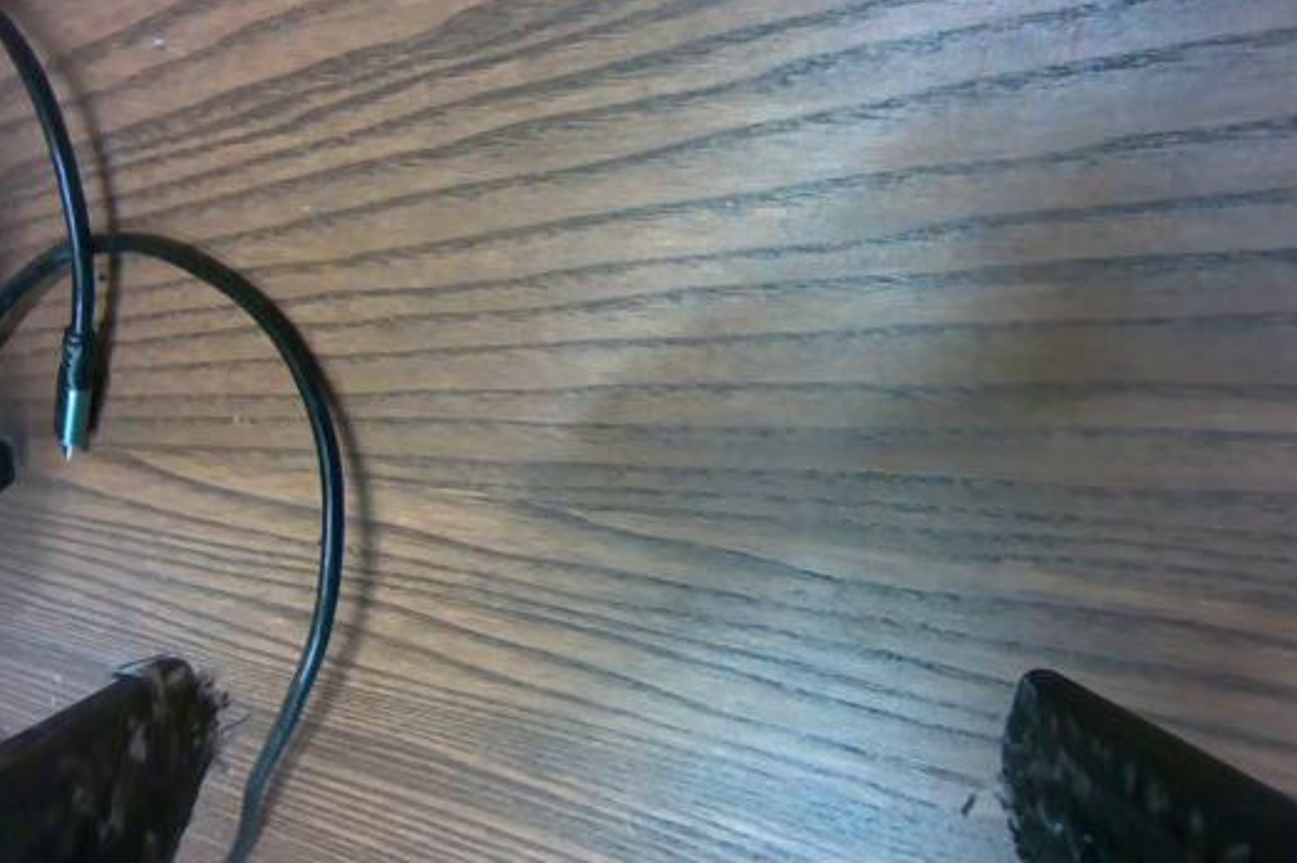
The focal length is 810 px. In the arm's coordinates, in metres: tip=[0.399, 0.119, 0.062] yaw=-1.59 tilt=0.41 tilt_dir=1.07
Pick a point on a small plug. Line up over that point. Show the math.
Small plug: at (73, 402)
Going straight down, the gripper lands at: (752, 509)
Gap right in the picture ≈ -0.193 m
Gap up in the picture ≈ 0.005 m
Picture right, in the arm's axes = (cos(yaw), sin(yaw)) = (cos(-1.59), sin(-1.59)) = (-0.019, -1.000)
Picture up, in the arm's axes = (-sin(yaw), cos(yaw)) = (1.000, -0.019)
Move = gap right × picture right + gap up × picture up = -0.193 × (-0.019, -1.000) + 0.005 × (1.000, -0.019) = (0.009, 0.193) m
Goal = tip + move = (0.399, 0.119) + (0.009, 0.193) = (0.408, 0.312) m
Distance to move = √(0.009² + 0.193²) = 0.193 m
Lined up before moving (within 0.02 m)? 0.193 ≥ 0.02, so no
